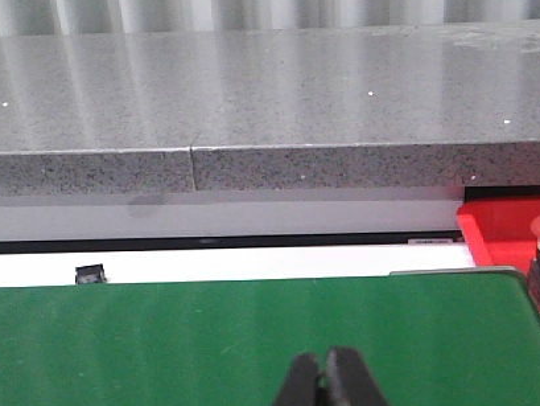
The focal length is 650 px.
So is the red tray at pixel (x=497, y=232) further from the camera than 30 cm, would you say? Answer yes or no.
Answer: Yes
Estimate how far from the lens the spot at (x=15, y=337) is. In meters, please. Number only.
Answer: 0.349
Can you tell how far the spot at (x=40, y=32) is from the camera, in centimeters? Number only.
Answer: 104.4
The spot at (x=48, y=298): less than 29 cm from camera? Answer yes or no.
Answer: No
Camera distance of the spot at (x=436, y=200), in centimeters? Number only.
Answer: 53.7
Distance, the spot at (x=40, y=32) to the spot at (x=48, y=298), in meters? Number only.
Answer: 0.765
